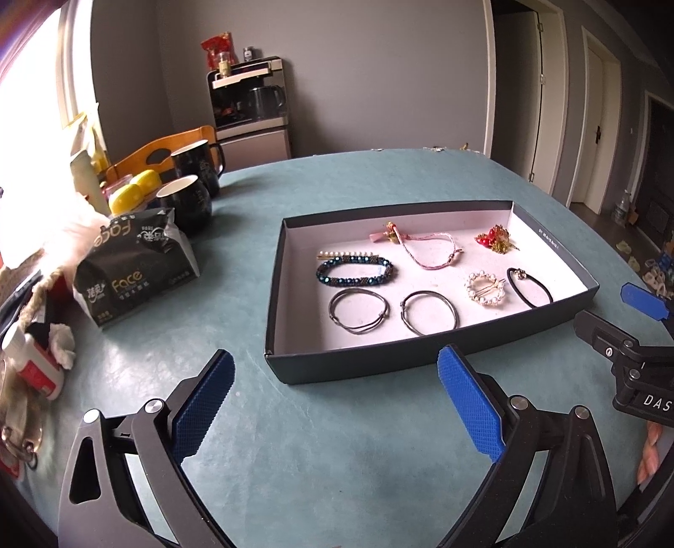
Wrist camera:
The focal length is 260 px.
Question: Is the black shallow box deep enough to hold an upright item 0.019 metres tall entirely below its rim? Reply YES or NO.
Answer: YES

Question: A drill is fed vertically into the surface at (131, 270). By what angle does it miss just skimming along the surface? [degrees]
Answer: 11

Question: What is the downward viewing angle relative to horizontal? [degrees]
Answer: 41

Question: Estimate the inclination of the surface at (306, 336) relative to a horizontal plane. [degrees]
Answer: 1

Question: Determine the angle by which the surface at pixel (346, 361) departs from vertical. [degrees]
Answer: 2

